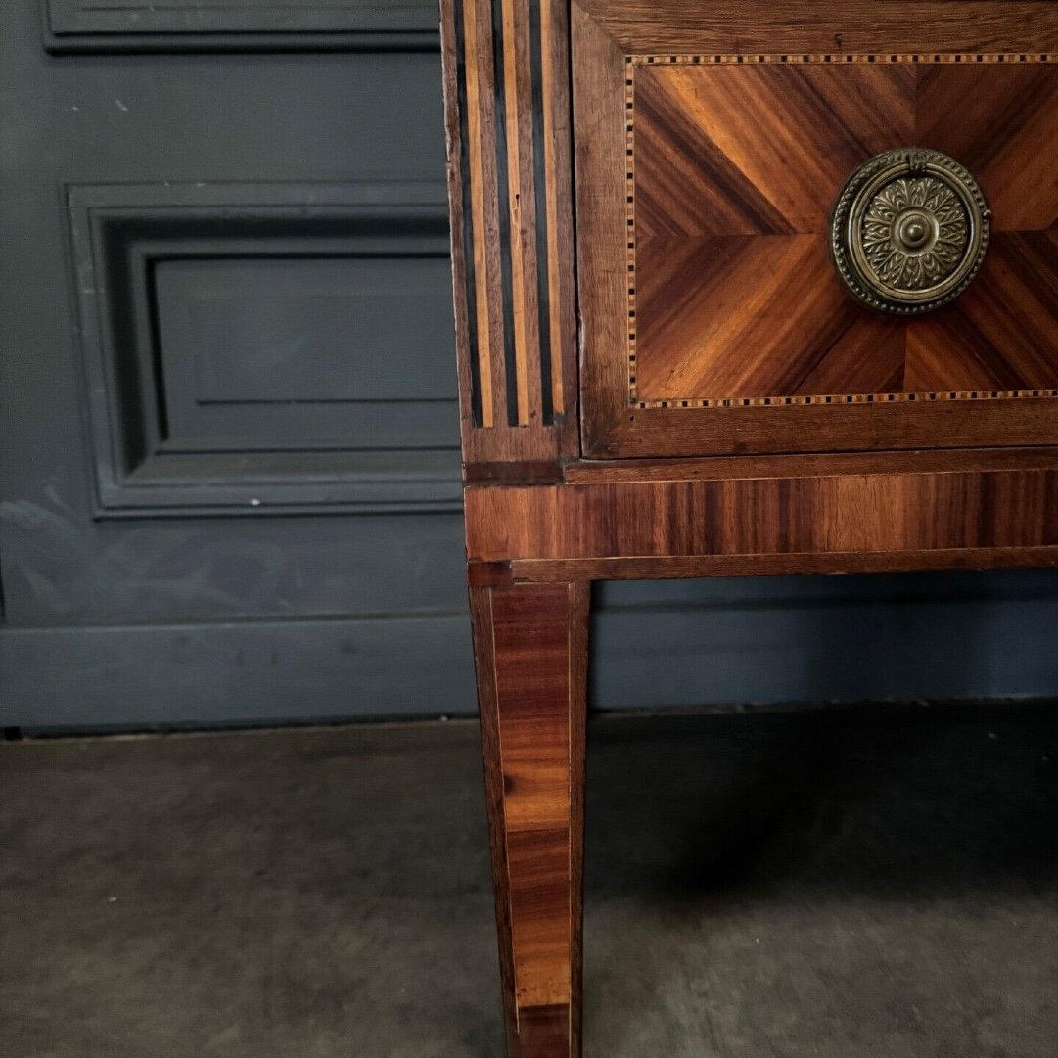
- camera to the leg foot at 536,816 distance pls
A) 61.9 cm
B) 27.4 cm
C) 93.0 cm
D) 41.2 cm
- A
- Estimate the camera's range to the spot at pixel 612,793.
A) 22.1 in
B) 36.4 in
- B
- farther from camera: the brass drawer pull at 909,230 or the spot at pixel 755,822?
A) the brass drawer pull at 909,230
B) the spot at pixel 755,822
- B
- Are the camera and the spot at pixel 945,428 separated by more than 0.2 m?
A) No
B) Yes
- B
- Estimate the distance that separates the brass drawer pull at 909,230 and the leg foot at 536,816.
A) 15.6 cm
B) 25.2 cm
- B
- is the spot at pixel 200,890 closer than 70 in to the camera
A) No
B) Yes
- B
